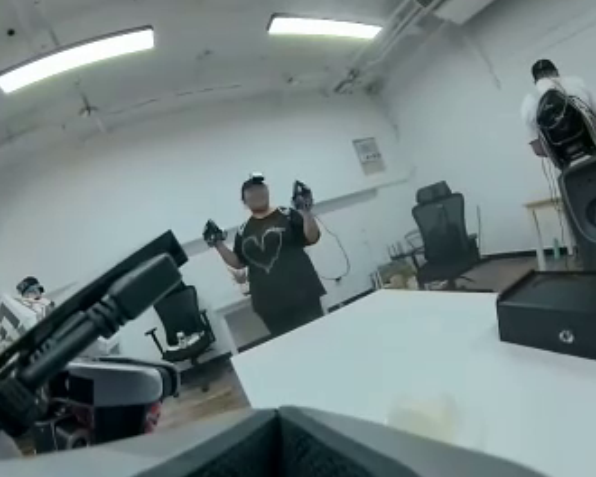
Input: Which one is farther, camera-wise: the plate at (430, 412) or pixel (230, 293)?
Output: pixel (230, 293)
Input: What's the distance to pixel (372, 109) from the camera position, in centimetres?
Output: 394.4
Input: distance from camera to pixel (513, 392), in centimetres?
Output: 25.1
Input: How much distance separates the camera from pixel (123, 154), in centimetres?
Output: 270.0
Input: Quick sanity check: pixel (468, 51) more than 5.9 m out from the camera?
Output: no
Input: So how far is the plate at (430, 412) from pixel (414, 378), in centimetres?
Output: 8.8
